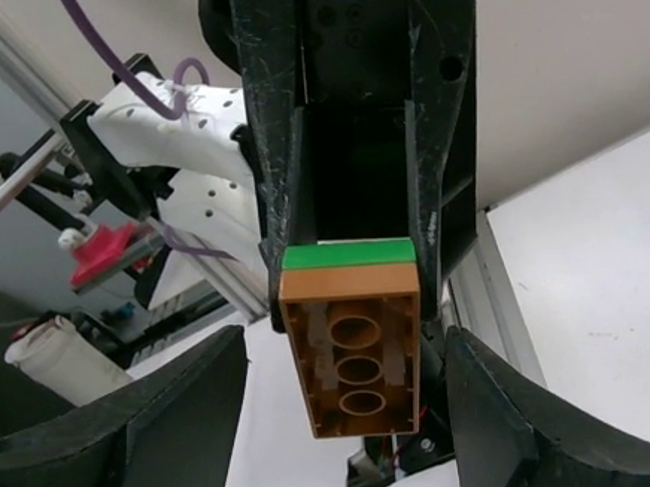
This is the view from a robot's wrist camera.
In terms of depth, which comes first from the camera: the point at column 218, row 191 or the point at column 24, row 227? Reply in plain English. The point at column 218, row 191 is nearer.
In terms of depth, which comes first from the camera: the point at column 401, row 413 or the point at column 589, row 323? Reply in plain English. The point at column 401, row 413 is nearer.
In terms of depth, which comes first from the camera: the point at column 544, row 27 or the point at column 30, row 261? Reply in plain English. The point at column 544, row 27 is nearer.
